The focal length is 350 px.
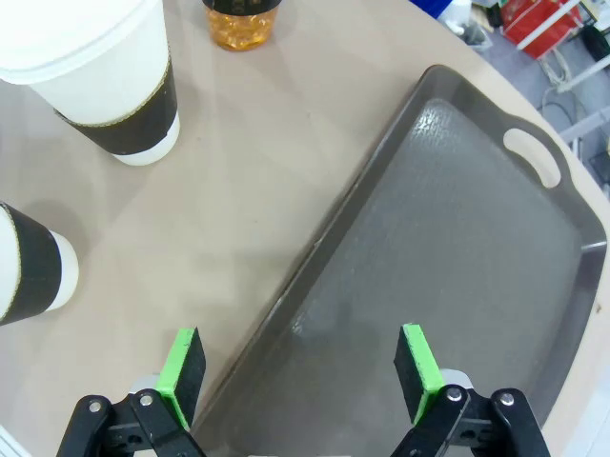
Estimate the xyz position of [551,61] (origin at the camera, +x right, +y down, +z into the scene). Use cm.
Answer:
(159.4, -114.8, 161.5)

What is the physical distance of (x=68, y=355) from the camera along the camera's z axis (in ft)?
0.695

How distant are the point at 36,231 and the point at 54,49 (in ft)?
0.422

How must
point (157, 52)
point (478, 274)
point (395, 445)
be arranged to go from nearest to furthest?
point (157, 52), point (395, 445), point (478, 274)

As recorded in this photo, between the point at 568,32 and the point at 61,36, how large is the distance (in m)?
2.259

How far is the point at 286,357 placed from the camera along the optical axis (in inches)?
9.38

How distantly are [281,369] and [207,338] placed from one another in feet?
0.190

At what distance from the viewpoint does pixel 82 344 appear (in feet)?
0.707

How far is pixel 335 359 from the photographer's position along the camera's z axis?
0.244 meters

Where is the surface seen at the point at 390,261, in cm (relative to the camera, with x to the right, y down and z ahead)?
(6.6, 1.8, 26.2)

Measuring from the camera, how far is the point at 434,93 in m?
0.283

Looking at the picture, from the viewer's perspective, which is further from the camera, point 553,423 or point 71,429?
point 553,423

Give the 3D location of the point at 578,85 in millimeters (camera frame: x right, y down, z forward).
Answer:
(1866, -1049, 1658)

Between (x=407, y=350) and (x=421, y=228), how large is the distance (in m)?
0.170

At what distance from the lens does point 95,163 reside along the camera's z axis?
0.234 metres

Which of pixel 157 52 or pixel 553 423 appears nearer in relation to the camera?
pixel 157 52

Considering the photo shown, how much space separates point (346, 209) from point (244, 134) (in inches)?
3.85

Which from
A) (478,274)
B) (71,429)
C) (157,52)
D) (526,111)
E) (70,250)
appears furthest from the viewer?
(526,111)

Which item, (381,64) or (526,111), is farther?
(526,111)

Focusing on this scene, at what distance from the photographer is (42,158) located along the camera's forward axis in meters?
0.225

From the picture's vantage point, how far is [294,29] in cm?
27.8

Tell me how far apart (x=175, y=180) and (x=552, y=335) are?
386 millimetres

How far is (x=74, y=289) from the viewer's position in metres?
0.218
